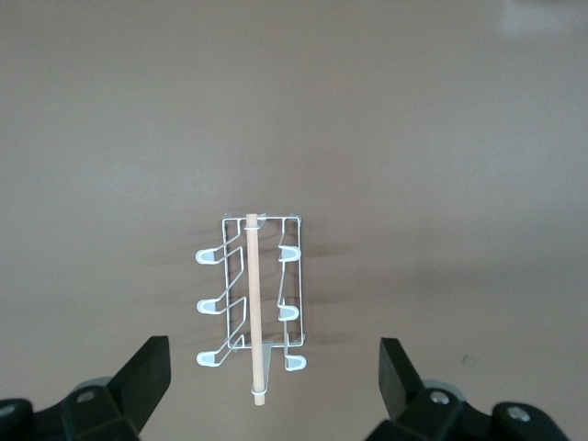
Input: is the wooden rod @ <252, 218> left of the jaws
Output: yes
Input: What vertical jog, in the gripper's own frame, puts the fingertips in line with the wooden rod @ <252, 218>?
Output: Up by 45 millimeters.
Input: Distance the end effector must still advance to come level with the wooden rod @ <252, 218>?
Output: About 286 millimeters.
